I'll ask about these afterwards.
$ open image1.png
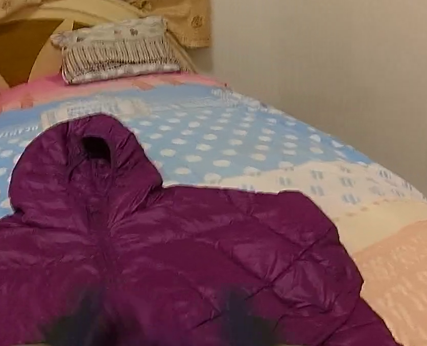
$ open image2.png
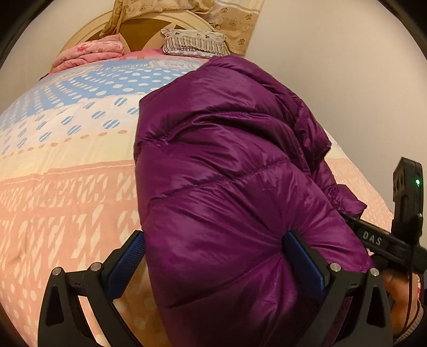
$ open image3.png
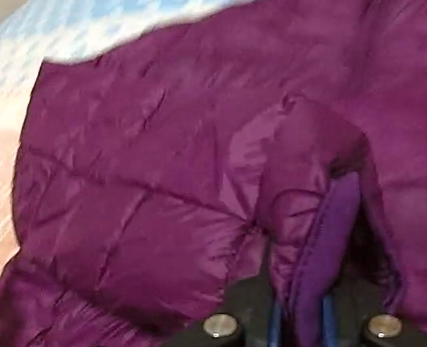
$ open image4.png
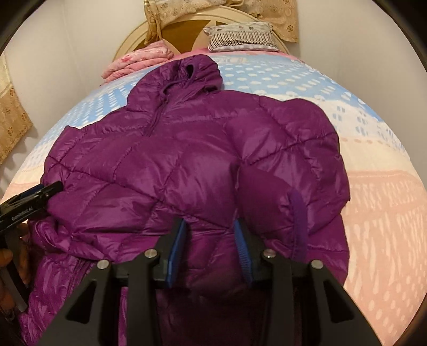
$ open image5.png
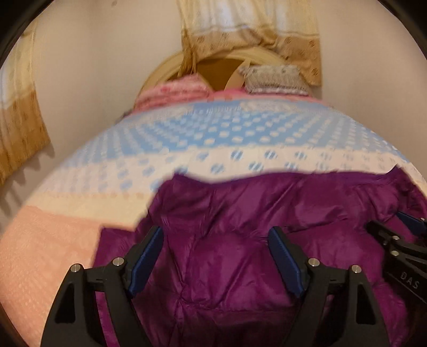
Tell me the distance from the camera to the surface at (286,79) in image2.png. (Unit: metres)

1.499 metres

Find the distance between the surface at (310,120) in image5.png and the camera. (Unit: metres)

0.530 metres

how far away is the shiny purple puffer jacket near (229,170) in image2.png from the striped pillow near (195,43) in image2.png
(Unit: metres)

1.494 metres

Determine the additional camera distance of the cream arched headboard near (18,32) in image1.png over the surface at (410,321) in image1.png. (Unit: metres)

1.030 metres

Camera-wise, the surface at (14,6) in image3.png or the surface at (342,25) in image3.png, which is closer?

the surface at (342,25) in image3.png

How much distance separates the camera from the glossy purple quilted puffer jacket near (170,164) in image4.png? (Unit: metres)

0.143 metres

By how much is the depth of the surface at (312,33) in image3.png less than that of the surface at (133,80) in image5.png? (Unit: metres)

1.111 metres

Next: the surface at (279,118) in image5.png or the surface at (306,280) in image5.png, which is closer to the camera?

the surface at (306,280) in image5.png

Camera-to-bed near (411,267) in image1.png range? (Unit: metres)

0.337 metres

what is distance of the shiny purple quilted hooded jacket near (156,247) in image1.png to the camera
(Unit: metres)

0.333 metres

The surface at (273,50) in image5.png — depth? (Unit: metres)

1.155 metres

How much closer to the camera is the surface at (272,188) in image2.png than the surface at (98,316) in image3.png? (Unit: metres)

0.119 metres

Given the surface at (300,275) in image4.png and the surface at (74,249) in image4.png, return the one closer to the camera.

the surface at (300,275) in image4.png

